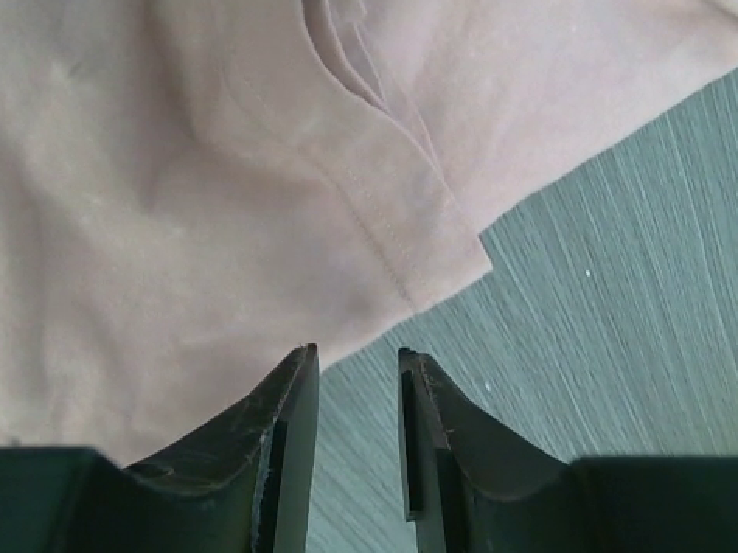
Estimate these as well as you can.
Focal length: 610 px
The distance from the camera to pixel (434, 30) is 18.0 cm.
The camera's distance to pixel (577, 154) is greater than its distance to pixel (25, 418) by 6.8 cm.
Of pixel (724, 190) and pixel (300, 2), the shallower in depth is pixel (300, 2).
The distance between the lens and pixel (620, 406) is 28.3 cm.
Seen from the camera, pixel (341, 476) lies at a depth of 21.5 cm.
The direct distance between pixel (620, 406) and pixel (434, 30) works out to 19.6 cm.
